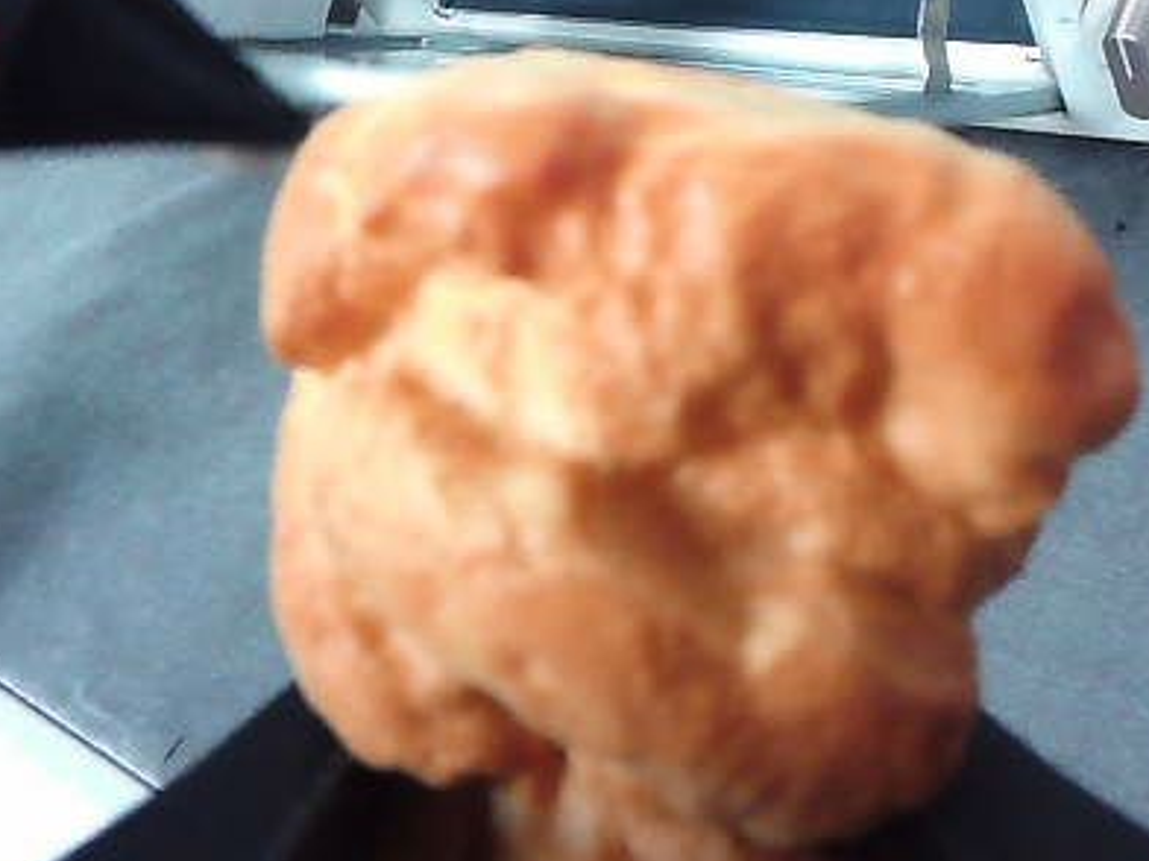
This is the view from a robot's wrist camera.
[request] Looking at the picture, what's the actual width of the bread?
(a) 45 millimetres
(b) 24 millimetres
(c) 13 millimetres
(d) 83 millimetres
[reply] a
[request] Work out how far the bread is from the camera's viewpoint.
(a) 72 millimetres
(b) 47 millimetres
[reply] a
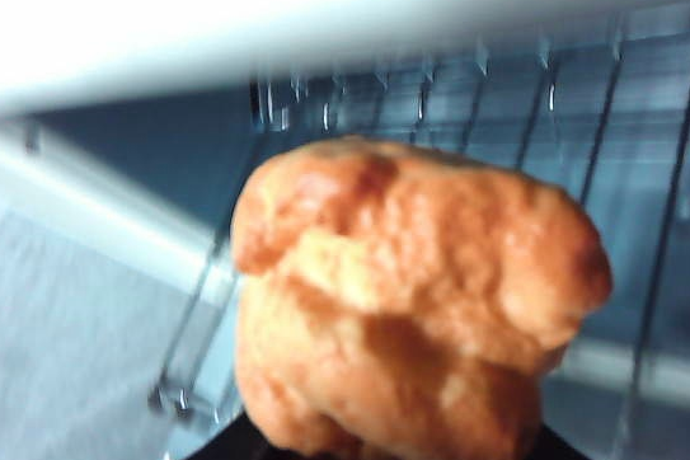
[request] Work out how far the bread is from the camera's viewpoint.
(a) 70 millimetres
(b) 113 millimetres
[reply] a
